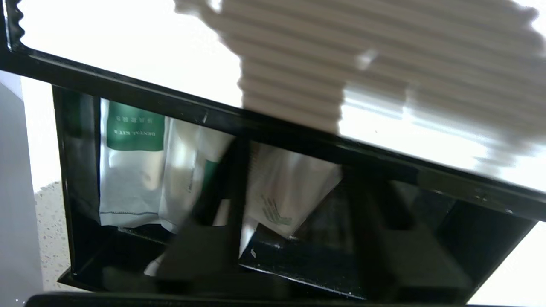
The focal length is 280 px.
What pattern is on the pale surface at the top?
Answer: It has wavy, ridged bands of shadow across it.
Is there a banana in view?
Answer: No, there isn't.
Under 200mm from the camera, the spot at column 500, row 187? Write 1 for yes and 0 for no.
Answer: 1
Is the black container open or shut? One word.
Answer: Open
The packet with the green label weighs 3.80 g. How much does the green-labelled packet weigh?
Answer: The green-labelled packet weighs 3.80 g.
